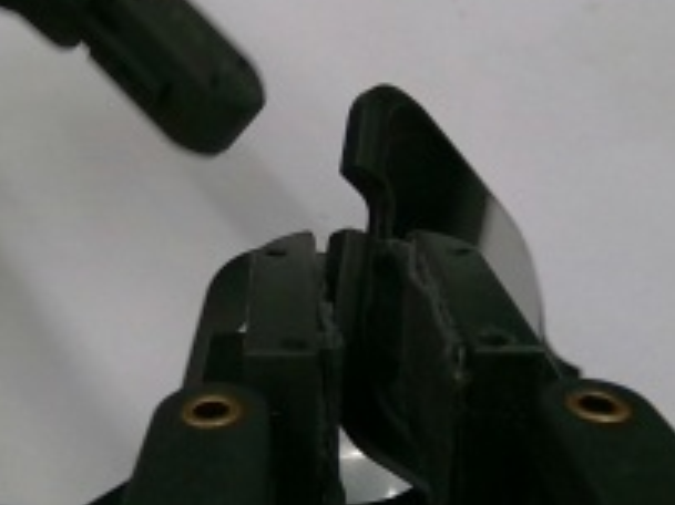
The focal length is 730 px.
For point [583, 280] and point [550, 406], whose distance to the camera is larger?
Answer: point [583, 280]
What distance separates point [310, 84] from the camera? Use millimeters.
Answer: 347
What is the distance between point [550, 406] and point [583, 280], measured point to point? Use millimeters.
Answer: 233
